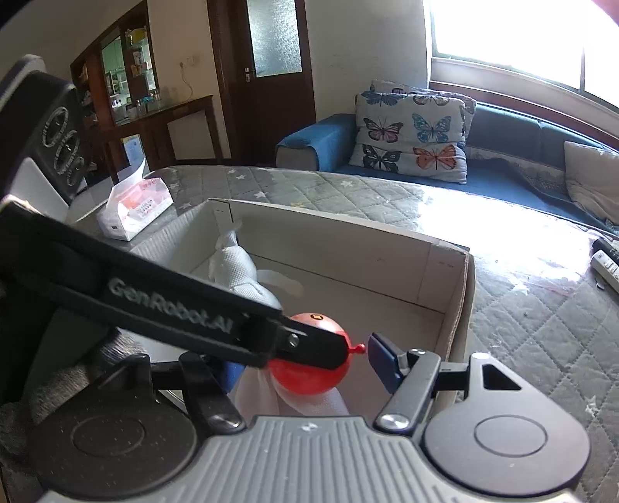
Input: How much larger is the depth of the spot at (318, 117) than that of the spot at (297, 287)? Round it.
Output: 1.57 meters.
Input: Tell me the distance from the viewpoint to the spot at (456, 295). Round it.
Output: 0.20 meters.
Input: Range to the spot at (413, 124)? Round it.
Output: 1.28 meters.
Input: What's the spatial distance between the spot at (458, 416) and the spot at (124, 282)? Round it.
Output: 0.09 meters.
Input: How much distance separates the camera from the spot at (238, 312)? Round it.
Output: 0.08 meters.
